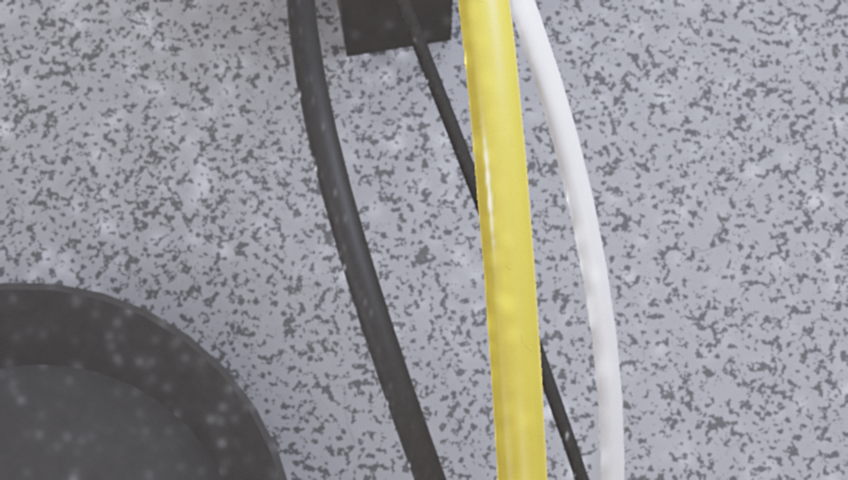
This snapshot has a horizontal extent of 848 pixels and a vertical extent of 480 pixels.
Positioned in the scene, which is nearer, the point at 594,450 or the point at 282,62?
the point at 594,450

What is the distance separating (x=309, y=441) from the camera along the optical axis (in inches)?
29.05

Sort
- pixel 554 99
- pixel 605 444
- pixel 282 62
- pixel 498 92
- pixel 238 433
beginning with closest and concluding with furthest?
pixel 498 92 → pixel 554 99 → pixel 605 444 → pixel 238 433 → pixel 282 62

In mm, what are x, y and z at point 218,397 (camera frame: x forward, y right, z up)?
(709, -87, -67)

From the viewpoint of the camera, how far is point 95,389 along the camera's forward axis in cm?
74.0

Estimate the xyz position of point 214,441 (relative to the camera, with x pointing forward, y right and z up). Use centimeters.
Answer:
(72.5, -9.1, -8.8)

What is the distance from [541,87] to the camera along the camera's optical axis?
1.685ft

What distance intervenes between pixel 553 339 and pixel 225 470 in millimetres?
157

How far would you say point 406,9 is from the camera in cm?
49.8

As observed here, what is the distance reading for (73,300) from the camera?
71.3cm

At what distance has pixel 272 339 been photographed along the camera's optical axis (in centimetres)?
75.1

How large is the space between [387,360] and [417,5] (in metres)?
0.303

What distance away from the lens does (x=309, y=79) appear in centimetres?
49.9

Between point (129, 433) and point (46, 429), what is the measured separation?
3.7 cm

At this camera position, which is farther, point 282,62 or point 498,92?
point 282,62

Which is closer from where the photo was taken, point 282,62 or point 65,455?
point 65,455

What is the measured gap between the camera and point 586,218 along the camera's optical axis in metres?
0.526

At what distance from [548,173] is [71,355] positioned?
0.232m

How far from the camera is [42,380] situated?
0.742 m

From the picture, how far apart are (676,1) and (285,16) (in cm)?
18.7

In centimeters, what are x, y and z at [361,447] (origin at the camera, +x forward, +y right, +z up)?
(73.7, -2.8, -9.2)

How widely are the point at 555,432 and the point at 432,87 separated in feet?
0.915

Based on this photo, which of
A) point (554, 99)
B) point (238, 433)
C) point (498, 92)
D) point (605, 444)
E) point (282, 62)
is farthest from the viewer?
point (282, 62)
